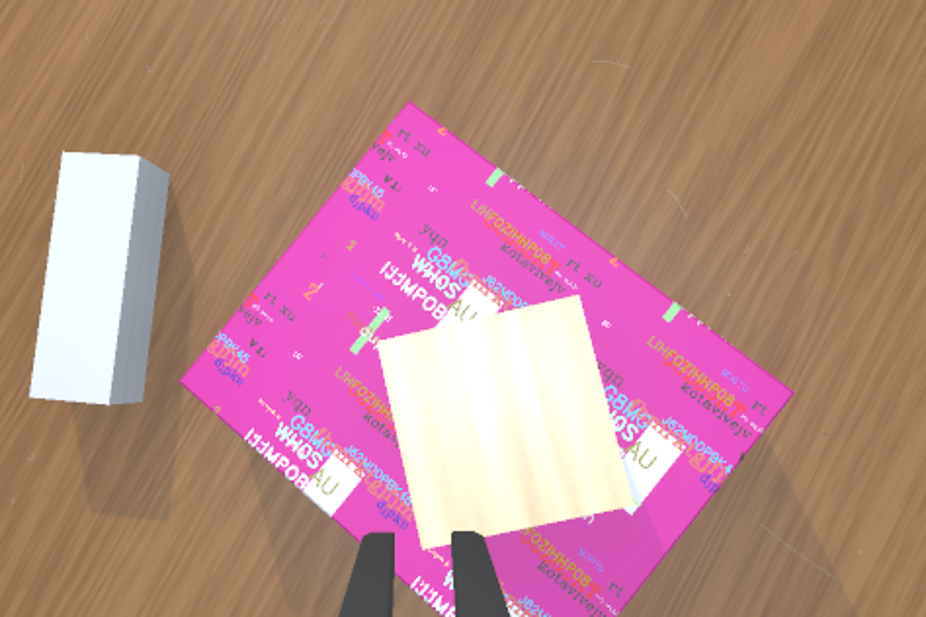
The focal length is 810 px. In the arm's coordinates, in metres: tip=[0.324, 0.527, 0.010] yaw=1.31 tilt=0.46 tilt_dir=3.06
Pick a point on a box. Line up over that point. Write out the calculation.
Box: at (452, 264)
Where the gripper would land: (439, 500)
Gap right in the image ≈ 0.001 m
Gap up in the image ≈ 0.061 m
Image right, in the arm's axes = (cos(yaw), sin(yaw)) = (cos(1.31), sin(1.31)) = (0.258, 0.966)
Image up, in the arm's axes = (-sin(yaw), cos(yaw)) = (-0.966, 0.258)
Move = gap right × image right + gap up × image up = 0.001 × (0.258, 0.966) + 0.061 × (-0.966, 0.258) = (-0.059, 0.017) m
New position = tip + move = (0.324, 0.527) + (-0.059, 0.017) = (0.265, 0.544) m
Length of the move = √((-0.059)² + 0.017²) = 0.061 m
Lined up before moving (within 0.02 m)? 0.061 ≥ 0.02, so no
